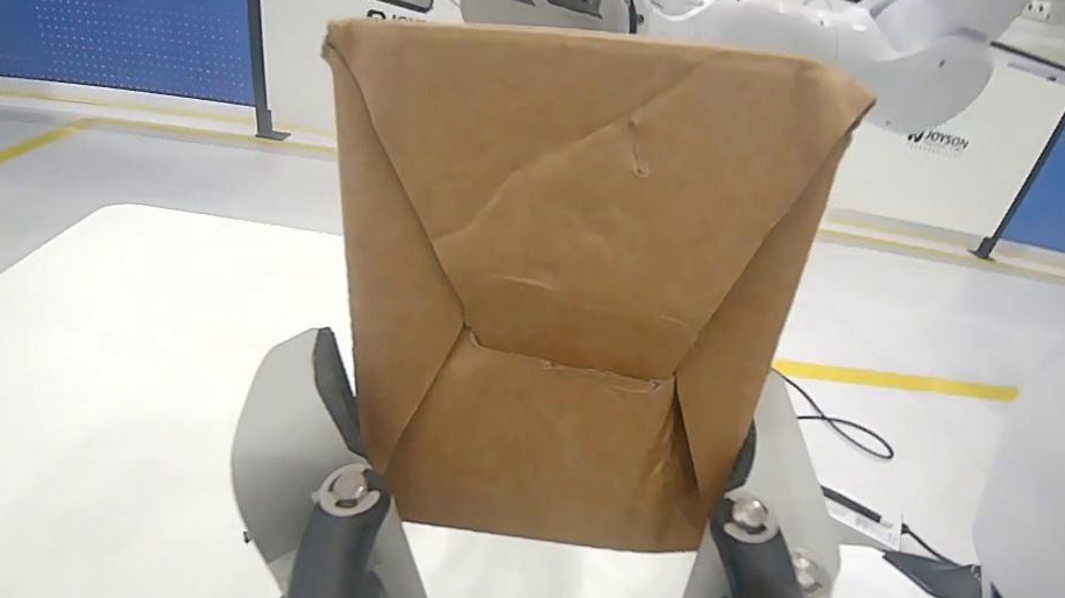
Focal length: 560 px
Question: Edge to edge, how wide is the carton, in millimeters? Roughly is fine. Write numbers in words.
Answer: Seventy-four millimetres

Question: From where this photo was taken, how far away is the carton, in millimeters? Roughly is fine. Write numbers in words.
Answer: Eighty-six millimetres

